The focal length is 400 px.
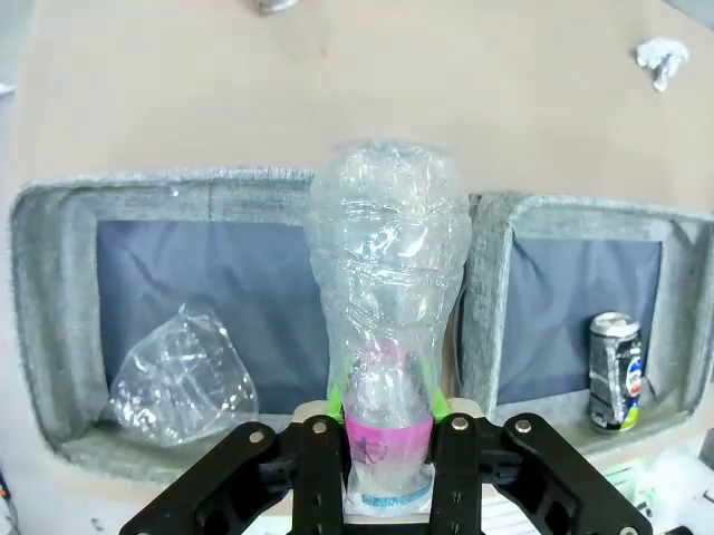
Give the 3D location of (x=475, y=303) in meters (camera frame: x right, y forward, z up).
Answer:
(0.086, 0.293, -0.022)

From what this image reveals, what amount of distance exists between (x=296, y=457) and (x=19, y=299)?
0.27m

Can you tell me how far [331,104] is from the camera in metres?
0.31

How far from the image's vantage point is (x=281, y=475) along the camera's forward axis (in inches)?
4.13

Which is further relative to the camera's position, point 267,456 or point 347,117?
point 347,117

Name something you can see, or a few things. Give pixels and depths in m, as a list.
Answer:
- bottle [387, 258]: 0.105 m

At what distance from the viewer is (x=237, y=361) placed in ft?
1.05

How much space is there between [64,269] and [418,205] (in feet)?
1.06

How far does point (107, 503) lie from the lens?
333 mm

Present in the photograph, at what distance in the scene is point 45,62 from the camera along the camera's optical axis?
10.50 inches

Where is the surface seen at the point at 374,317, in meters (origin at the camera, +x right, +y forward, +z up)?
(0.004, 0.108, -0.012)

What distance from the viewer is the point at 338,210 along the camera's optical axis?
0.353 feet

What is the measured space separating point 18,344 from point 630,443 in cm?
53.3

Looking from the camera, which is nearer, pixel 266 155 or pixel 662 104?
pixel 266 155

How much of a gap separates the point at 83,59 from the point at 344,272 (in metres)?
0.36

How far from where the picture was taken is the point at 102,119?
0.937 ft

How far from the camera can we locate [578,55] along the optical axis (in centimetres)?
32.5

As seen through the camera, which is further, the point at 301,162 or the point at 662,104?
the point at 662,104
